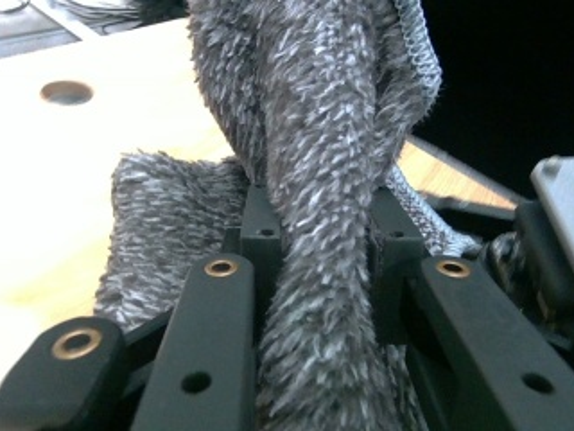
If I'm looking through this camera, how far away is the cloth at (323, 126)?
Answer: The depth is 8.9 cm.
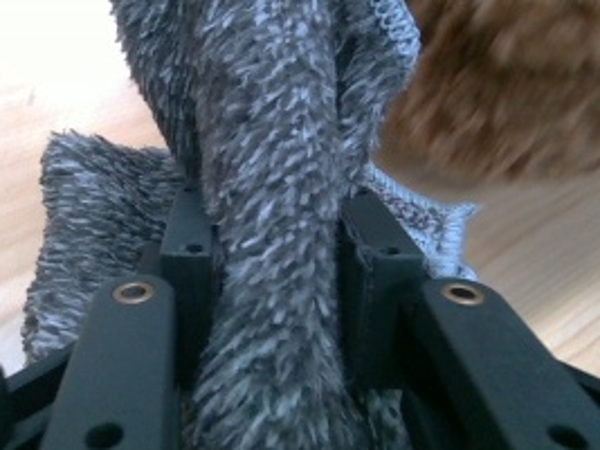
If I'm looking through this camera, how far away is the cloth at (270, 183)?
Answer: The depth is 8.7 cm.
